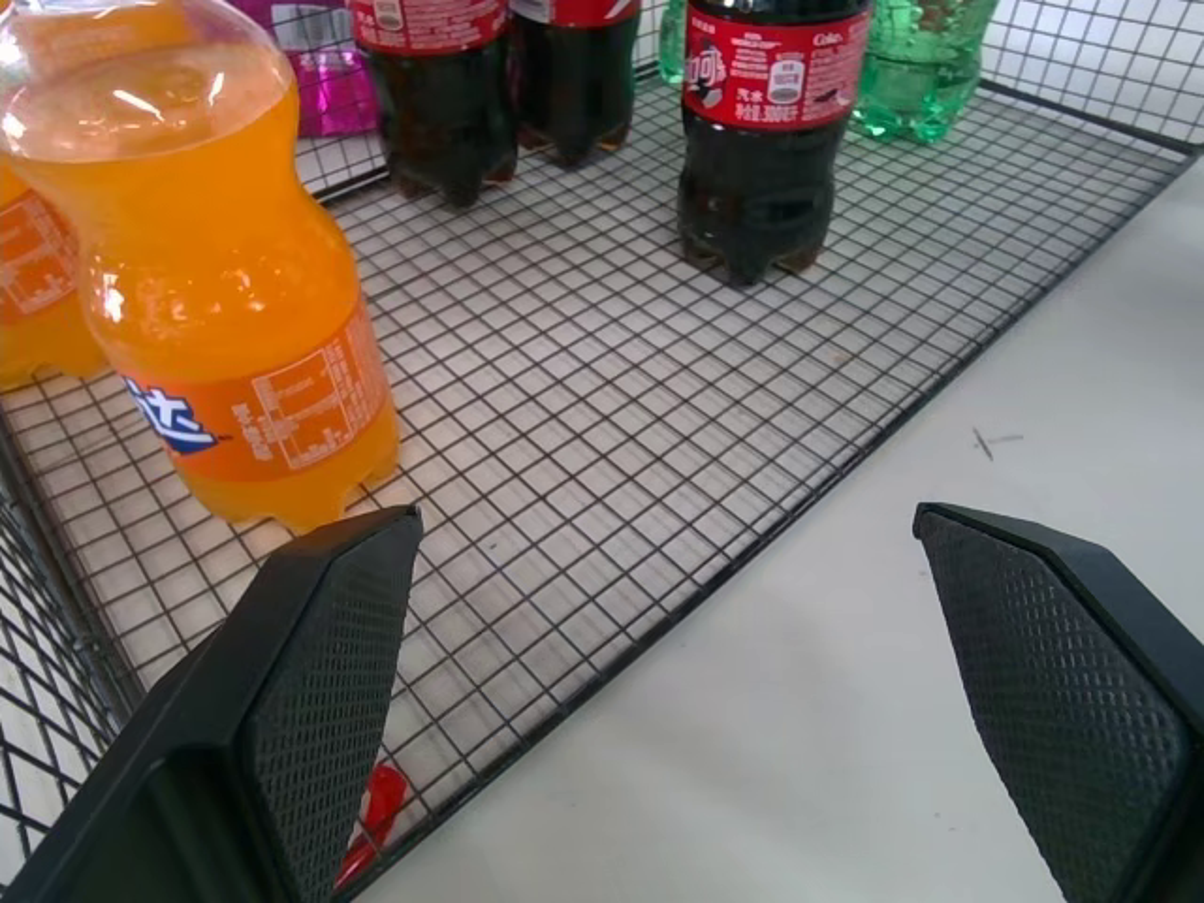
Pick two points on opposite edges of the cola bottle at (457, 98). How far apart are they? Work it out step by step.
Physical size ≈ 5.3 cm
Opposite edges: (379, 105), (508, 95)
Size in the image = √((508 - 379)² + (105 - 95)²) = 129 px
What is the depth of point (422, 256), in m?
0.311
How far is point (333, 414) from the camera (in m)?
0.192
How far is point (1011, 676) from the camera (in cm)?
8.1
